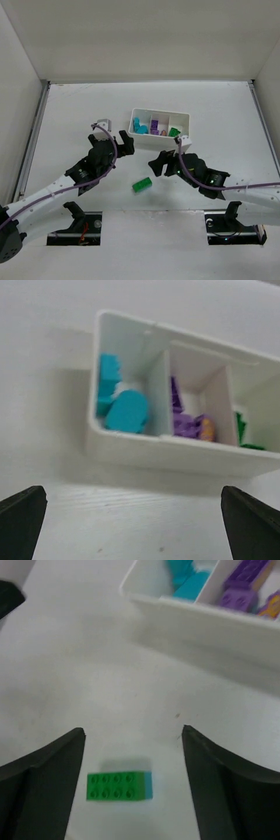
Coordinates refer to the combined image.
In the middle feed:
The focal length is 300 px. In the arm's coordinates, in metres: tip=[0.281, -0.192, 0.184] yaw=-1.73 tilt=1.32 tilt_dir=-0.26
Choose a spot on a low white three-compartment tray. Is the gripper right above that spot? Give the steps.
Low white three-compartment tray: at (162, 455)
Spot straight below the gripper: (80, 543)
Offset right in the image ≈ 0.069 m
Offset up in the image ≈ 0.084 m
Image right, in the arm's axes = (cos(yaw), sin(yaw)) = (cos(-1.73), sin(-1.73)) = (-0.159, -0.987)
Image up, in the arm's axes = (-sin(yaw), cos(yaw)) = (0.987, -0.159)
Move = offset right × image right + offset up × image up = 0.069 × (-0.159, -0.987) + 0.084 × (0.987, -0.159) = (0.072, -0.081) m
New position = tip + move = (0.281, -0.192) + (0.072, -0.081) = (0.353, -0.273) m
Length of the move = √(0.072² + (-0.081)²) = 0.108 m
Lined up (within 0.02 m)? 0.108 ≥ 0.02, so no
